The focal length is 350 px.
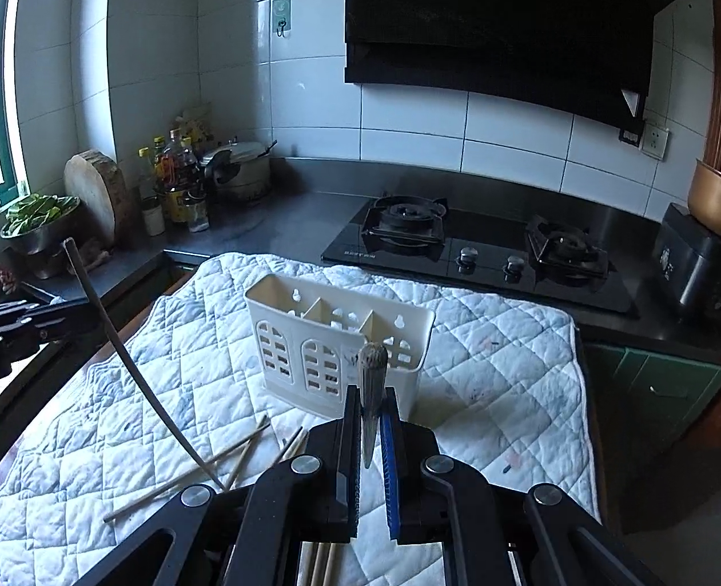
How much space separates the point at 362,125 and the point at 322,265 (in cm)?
56.9

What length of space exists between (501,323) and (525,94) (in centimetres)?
68.8

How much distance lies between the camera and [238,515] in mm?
66

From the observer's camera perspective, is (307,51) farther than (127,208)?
Yes

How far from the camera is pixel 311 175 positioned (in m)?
1.162

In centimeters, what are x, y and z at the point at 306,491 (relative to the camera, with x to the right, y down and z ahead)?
(-1.3, 4.6, 7.2)

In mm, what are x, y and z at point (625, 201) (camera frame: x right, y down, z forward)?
(860, -311, 883)

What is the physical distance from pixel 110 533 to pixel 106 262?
781 mm

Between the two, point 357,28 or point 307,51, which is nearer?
point 357,28

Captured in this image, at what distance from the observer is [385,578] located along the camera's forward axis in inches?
9.54

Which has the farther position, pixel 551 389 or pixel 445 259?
pixel 445 259

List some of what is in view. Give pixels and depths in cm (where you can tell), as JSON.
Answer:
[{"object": "black cooker", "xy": [704, 275]}, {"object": "gas hob", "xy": [470, 258], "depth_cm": 75.1}, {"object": "holder", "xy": [332, 354], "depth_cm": 34.0}]

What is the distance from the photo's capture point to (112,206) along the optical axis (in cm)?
73.6

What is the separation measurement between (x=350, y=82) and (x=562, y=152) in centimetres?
67.6

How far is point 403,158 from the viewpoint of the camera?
1070mm

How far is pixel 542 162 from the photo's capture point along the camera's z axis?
0.931 m

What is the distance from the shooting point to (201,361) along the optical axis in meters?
0.476

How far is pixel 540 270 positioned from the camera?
0.761 meters
